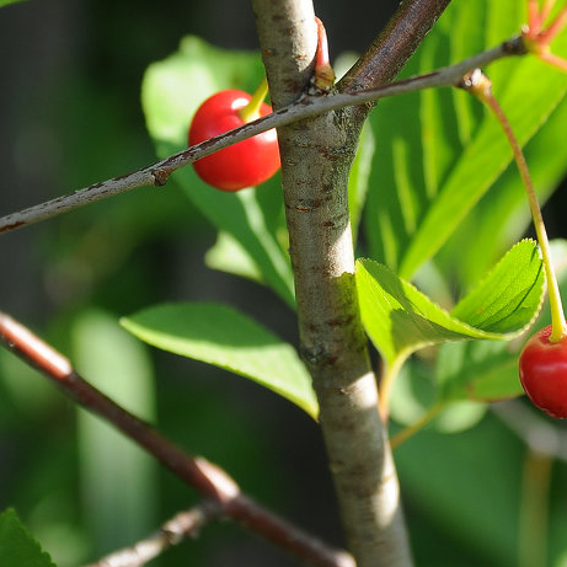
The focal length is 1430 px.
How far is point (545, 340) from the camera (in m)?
0.217
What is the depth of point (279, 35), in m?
0.191
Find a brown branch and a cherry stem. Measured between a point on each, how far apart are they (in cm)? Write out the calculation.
Brown branch: pixel (169, 165), depth ≈ 19.8 cm
Cherry stem: pixel (543, 239), depth ≈ 19.4 cm
Gap in the image plane ≈ 5.2 cm
Depth gap = 19.8 - 19.4 = 0.4 cm
Straight-line distance = sqrt(gap in the image plane^2 + depth gap^2) = sqrt(5.2^2 + 0.4^2) = 5.2 cm
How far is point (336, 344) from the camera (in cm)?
21.4
